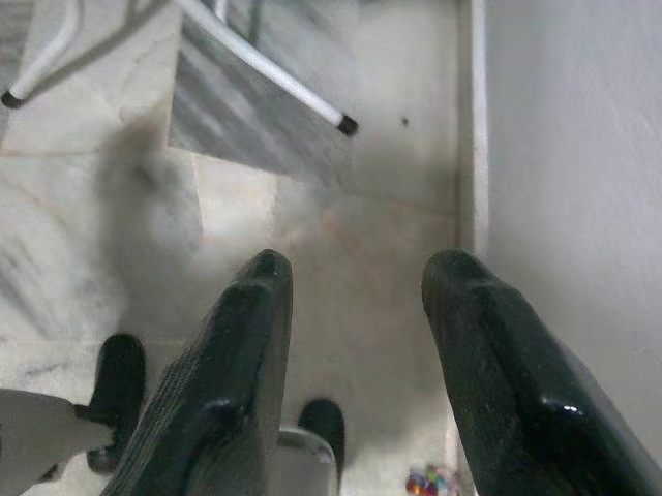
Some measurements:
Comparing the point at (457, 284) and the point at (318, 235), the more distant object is the point at (318, 235).
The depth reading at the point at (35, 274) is 677 millimetres.
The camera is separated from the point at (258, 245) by 680 millimetres.
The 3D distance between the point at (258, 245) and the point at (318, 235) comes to 98 millimetres.
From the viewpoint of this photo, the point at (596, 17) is 328 millimetres away.
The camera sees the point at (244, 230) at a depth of 684 millimetres.
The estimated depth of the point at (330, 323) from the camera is 655 millimetres.
